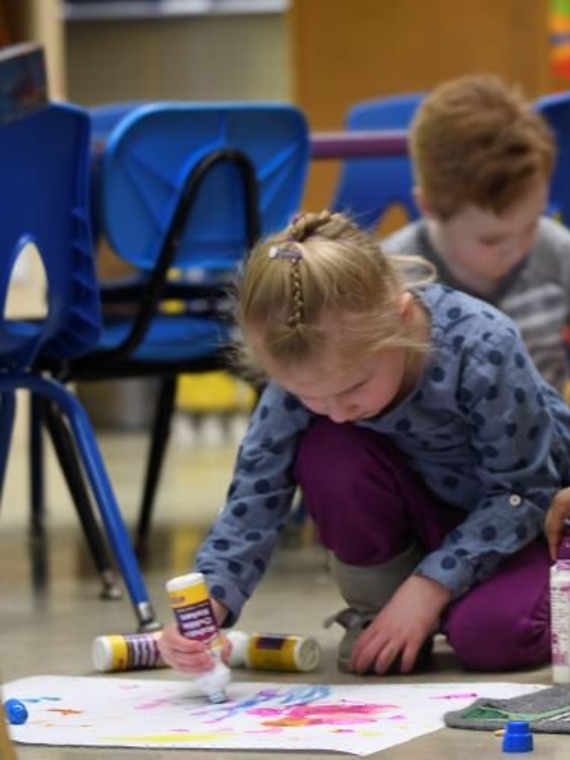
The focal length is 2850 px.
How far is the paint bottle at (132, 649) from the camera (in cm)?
388.1
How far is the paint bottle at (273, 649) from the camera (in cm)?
385.6
